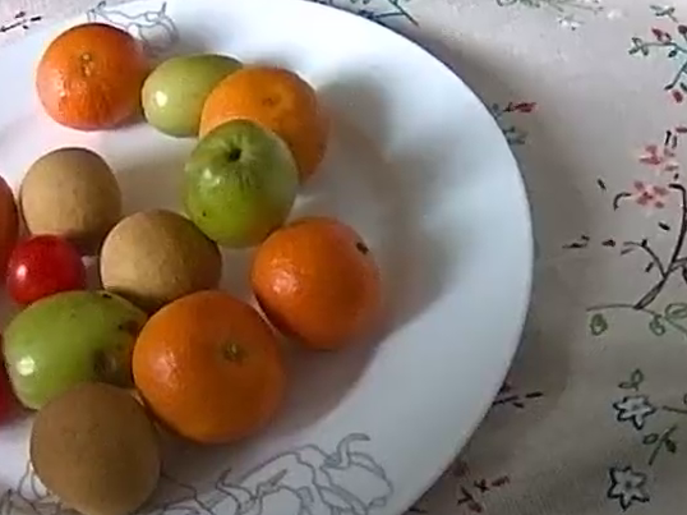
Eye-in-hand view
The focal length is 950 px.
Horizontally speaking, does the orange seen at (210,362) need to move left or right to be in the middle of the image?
Right

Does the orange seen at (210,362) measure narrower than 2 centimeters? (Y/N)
N

